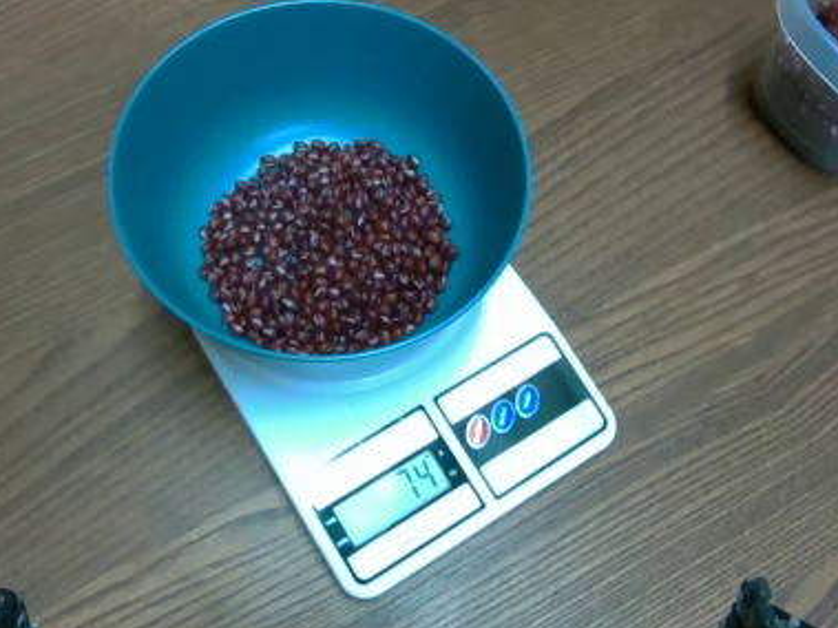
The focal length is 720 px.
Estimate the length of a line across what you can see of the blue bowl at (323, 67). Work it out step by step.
True span ≈ 16.6 cm
Edge pixels: (109, 180), (531, 180)
Span in the image = 531 − 109 = 422 px
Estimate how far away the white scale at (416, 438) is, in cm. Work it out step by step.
True span ≈ 15.0 cm
Edge pixels: (277, 472), (545, 312)
Span in the image = √((545 − 277)² + (472 − 312)²) = 312 px
Depth = focal length × true span / span in the image = 720 × 15.0 / 312 = 34.6 cm
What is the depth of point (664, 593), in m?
0.334
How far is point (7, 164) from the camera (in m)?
0.398
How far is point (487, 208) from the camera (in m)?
0.320
